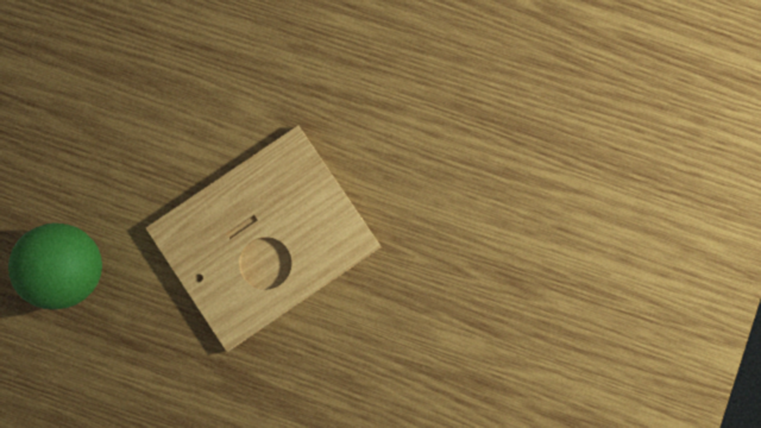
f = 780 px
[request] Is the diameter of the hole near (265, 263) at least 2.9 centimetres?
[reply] Yes.
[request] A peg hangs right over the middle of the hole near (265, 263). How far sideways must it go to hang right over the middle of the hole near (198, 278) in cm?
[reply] ~5.4 centimetres.
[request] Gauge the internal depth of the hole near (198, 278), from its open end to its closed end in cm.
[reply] ~0.8 centimetres.
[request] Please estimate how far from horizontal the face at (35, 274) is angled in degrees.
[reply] ~11°.
